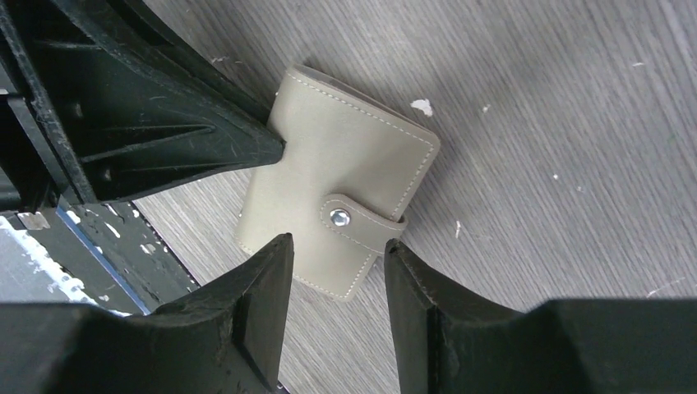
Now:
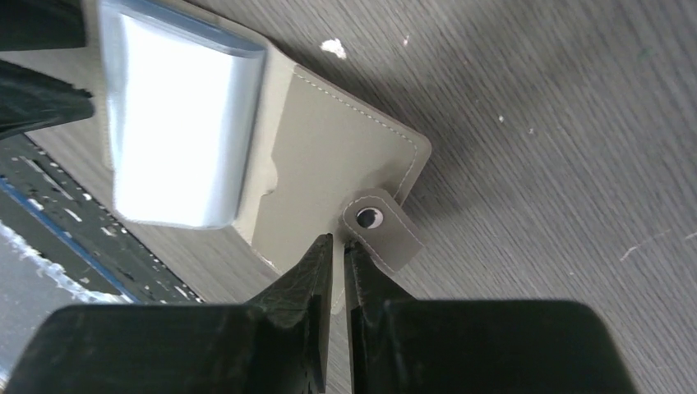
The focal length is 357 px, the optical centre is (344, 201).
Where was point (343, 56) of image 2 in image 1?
[430, 113]
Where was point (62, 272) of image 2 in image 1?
[80, 288]
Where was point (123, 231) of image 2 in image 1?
[165, 249]
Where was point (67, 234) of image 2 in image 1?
[99, 249]
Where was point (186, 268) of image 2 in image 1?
hidden
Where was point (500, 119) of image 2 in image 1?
[554, 177]
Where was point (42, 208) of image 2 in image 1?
[79, 221]
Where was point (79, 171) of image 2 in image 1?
hidden
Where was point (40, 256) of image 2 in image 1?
[60, 270]
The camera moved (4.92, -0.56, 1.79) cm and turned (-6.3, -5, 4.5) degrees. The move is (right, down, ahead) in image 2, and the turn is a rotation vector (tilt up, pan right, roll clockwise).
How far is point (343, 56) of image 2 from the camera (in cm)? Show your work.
In image 1: (430, 113)
Lens distortion: small
Corrected for the turn = (430, 113) rotated by (6.3, 5, -4.5) degrees = (458, 59)
Disparity in x = 458 − 343 = 115 px
Pixels from centre = 458 − 344 = 114 px
Depth = (focal length × move right − pixels from centre × move ahead) / disparity = (357 × 4.92 − 114 × 1.79) / 115 = (1756.44 − 204.06) / 115 = 1552.38 / 115 = 13.5 cm
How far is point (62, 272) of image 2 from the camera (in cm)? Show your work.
In image 1: (80, 288)
Lens distortion: small
Corrected for the turn = (80, 288) rotated by (6.3, 5, -4.5) degrees = (136, 261)
Disparity in x = 136 − 62 = 74 px
Pixels from centre = 136 − 344 = -208 px
Depth = (focal length × move right − pixels from centre × move ahead) / disparity = (357 × 4.92 − (-208) × 1.79) / 74 = (1756.44 − (-372.32)) / 74 = 2128.76 / 74 = 28.8 cm
